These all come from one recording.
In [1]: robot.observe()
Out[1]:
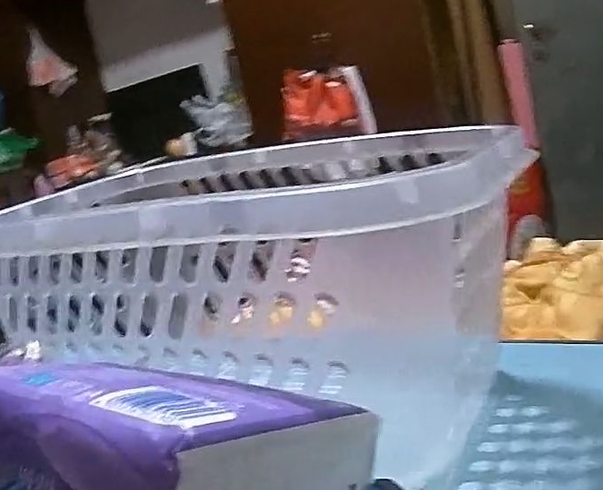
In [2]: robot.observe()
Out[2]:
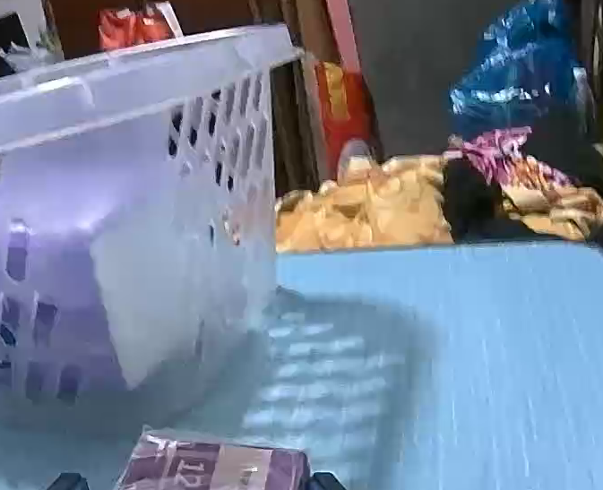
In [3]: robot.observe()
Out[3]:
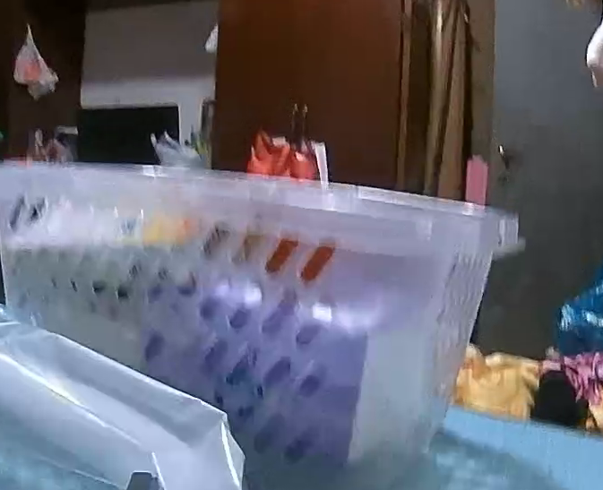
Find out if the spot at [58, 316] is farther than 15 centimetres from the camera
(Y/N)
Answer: Y
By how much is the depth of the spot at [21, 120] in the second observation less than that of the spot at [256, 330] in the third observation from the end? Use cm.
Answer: 9.0 centimetres
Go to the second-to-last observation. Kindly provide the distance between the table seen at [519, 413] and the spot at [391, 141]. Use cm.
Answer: 260.0 centimetres
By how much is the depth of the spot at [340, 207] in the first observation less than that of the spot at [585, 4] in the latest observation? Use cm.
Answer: 229.7 centimetres
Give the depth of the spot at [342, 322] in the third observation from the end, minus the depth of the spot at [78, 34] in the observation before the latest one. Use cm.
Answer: -224.3 centimetres
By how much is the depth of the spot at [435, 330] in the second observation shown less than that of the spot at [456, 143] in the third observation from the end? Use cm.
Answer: 10.2 centimetres
